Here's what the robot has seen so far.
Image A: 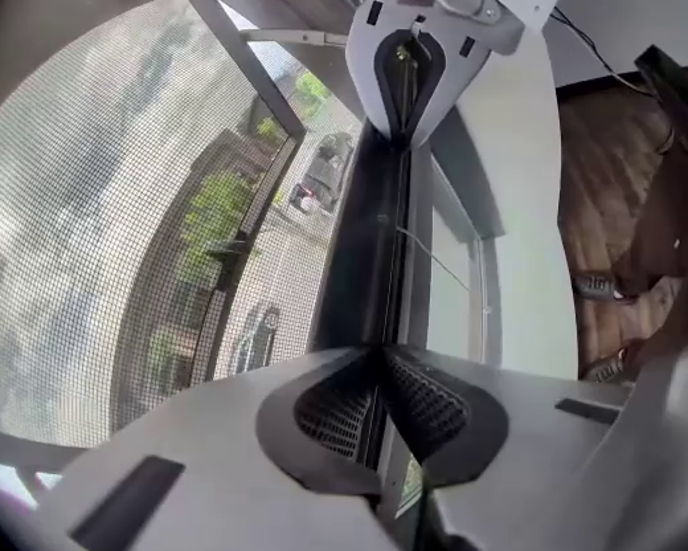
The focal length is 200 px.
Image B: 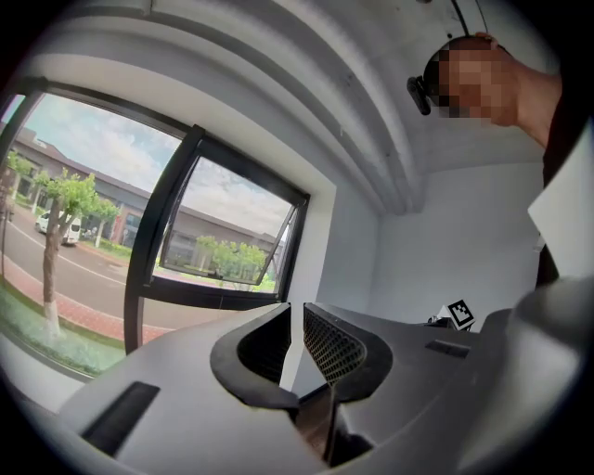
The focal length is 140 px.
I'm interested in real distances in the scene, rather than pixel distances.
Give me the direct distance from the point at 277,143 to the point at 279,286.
Straight line: 35.3 inches.
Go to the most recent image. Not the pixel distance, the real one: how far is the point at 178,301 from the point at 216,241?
My estimate is 15.8 inches.
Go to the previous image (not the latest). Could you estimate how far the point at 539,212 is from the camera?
Estimated at 21.8 inches.
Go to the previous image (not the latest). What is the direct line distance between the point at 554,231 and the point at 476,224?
It comes to 14.4 inches.
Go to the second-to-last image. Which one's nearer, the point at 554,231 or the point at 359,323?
That would be the point at 359,323.
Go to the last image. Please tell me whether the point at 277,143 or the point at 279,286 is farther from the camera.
The point at 279,286 is the farther one.
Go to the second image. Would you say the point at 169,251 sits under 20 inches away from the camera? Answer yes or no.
No.
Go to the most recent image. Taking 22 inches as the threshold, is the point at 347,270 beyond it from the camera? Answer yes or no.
Yes.
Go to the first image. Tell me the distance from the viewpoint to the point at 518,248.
Depth: 27.3 inches.
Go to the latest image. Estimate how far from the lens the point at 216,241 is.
Roughly 31.6 inches from the viewpoint.
